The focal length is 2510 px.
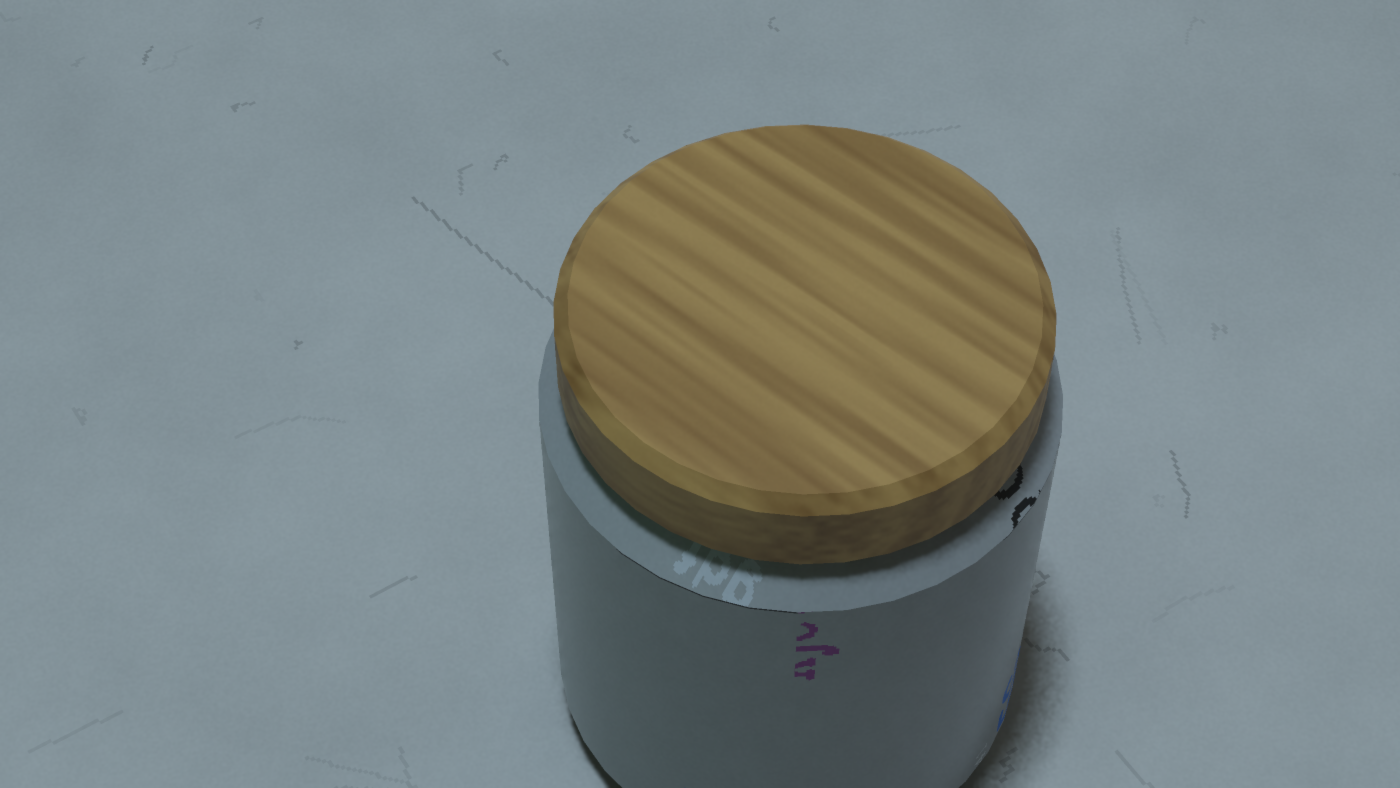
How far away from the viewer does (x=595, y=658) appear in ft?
1.206

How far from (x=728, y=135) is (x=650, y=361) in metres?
0.042

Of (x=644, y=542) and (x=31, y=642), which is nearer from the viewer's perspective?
(x=644, y=542)

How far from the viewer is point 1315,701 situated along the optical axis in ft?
1.338

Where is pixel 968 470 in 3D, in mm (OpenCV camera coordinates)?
(34, 10, 322)

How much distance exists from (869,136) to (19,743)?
0.169 m

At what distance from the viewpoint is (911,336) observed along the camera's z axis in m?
0.333

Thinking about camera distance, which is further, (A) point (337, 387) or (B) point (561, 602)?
(A) point (337, 387)

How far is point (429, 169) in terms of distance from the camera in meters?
0.478

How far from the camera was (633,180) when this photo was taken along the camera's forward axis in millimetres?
349

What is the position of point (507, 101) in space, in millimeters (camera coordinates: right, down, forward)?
(-37, -57, 489)

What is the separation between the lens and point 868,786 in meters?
0.372

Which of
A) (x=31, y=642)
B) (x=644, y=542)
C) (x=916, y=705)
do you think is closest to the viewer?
(x=644, y=542)

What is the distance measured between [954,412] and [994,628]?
0.046m

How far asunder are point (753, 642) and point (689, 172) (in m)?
0.066

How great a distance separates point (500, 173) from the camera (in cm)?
47.8

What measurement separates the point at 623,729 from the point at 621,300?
74 mm

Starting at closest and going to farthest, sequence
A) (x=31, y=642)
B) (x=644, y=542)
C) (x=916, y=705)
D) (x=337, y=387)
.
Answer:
(x=644, y=542)
(x=916, y=705)
(x=31, y=642)
(x=337, y=387)

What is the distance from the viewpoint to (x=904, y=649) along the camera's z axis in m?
0.343

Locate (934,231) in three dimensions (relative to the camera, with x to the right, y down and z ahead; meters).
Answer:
(0.032, -0.022, 0.344)

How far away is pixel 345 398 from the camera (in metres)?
0.445

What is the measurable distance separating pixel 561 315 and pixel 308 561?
108 mm
